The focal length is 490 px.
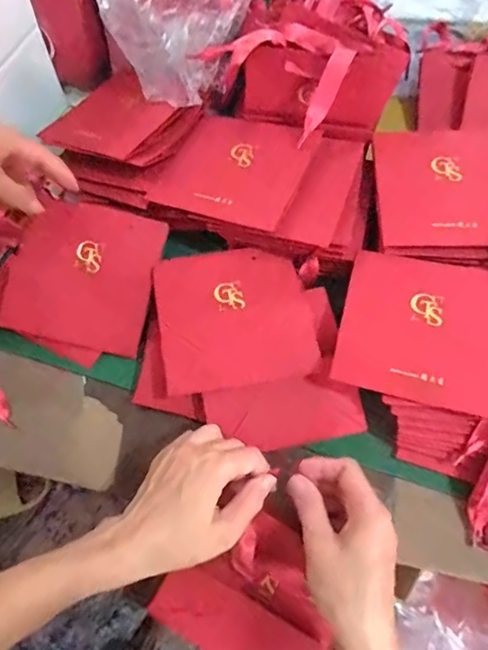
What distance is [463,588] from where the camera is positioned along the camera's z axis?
71.2 centimetres

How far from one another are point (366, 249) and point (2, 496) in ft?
2.448

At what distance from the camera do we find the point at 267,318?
467 mm

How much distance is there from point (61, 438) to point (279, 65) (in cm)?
42.0

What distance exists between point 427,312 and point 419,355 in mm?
43

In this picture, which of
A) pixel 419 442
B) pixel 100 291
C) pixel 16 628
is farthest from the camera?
pixel 100 291

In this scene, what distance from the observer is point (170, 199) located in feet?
1.654

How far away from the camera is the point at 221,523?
1.180 feet

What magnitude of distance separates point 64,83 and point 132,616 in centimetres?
61.4

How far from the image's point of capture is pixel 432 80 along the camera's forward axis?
59.2 cm

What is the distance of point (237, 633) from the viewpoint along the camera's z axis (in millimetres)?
435

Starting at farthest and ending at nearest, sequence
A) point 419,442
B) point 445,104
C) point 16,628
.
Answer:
point 445,104 → point 419,442 → point 16,628

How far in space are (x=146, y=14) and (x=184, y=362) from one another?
342 millimetres

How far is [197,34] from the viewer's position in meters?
0.482

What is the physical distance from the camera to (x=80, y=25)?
0.555 meters

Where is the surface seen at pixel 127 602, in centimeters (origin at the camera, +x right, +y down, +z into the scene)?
(-11.6, 27.2, 49.9)

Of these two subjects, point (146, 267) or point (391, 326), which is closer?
point (391, 326)

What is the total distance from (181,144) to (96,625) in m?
0.480

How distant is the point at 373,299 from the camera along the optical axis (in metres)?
0.454

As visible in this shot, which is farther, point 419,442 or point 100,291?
point 100,291

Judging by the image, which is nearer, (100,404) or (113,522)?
(113,522)

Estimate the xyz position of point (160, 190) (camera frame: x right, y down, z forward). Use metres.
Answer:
(-0.088, -0.141, 0.501)

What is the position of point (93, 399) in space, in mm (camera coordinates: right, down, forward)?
(-147, 72, 477)
